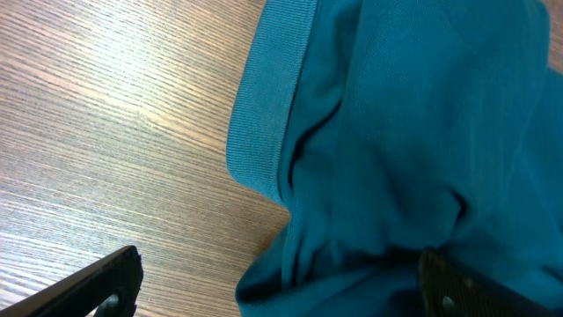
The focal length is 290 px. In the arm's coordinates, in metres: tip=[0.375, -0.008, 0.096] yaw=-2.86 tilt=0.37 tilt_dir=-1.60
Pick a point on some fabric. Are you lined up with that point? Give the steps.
Fabric: at (396, 131)
Where the gripper would land: (264, 200)
Error right in the image ≈ 0.067 m
Error up in the image ≈ 0.043 m
Image right, in the arm's axes = (cos(yaw), sin(yaw)) = (cos(-2.86), sin(-2.86)) = (-0.961, -0.278)
Image up, in the arm's axes = (-sin(yaw), cos(yaw)) = (0.278, -0.961)
Move = error right × image right + error up × image up = 0.067 × (-0.961, -0.278) + 0.043 × (0.278, -0.961) = (-0.052, -0.060) m
Target = tip + move = (0.375, -0.008) + (-0.052, -0.060) = (0.323, -0.068) m
Distance to move = √((-0.052)² + (-0.060)²) = 0.079 m
Lined up (within 0.02 m)? 0.079 ≥ 0.02, so no
